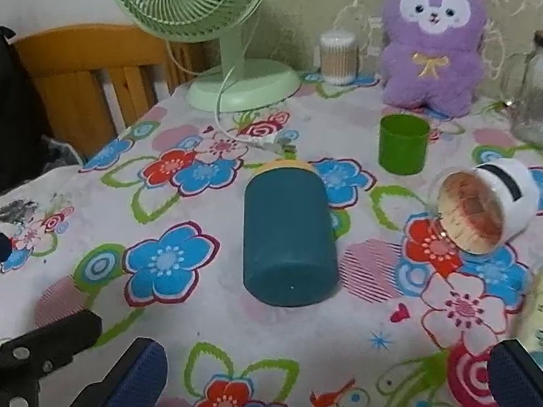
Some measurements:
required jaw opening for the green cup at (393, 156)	5cm
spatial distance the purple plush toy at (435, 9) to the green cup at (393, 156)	23cm
